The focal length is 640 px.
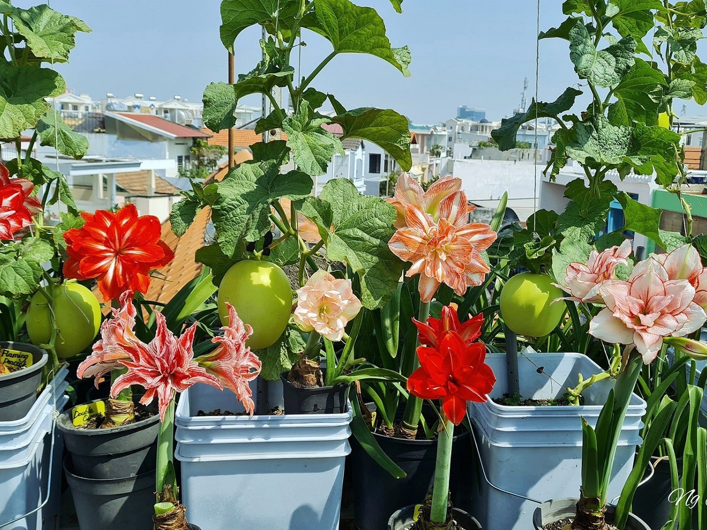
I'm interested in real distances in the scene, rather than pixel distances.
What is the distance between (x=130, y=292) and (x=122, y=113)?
3044 cm

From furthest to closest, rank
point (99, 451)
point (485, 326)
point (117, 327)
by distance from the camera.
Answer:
point (485, 326)
point (99, 451)
point (117, 327)

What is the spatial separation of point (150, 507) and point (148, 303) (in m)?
0.53

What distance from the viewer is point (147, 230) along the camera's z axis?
3.78ft

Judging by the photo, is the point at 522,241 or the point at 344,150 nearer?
the point at 344,150

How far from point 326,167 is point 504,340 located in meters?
0.97

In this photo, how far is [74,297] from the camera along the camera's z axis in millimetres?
1316

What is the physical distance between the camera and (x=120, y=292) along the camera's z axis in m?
1.15

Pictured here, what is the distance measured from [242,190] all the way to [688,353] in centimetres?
72

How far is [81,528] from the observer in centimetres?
118

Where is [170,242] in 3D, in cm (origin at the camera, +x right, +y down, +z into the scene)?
(-180, -23, 636)

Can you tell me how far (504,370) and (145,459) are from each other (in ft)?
2.42

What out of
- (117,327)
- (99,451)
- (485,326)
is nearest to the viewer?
(117,327)

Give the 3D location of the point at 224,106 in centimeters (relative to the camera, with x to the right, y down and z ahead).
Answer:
(-20, -25, 102)

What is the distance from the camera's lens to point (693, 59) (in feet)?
4.52

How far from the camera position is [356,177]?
26.9m

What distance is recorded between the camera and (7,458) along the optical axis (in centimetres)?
108

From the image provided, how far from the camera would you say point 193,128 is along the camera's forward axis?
3375cm

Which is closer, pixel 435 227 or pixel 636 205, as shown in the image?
pixel 435 227

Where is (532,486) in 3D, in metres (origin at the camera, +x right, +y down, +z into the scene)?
(0.32, 0.40, 1.15)

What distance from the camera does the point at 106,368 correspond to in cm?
96

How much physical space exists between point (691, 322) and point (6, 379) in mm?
1110

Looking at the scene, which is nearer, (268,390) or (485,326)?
(268,390)
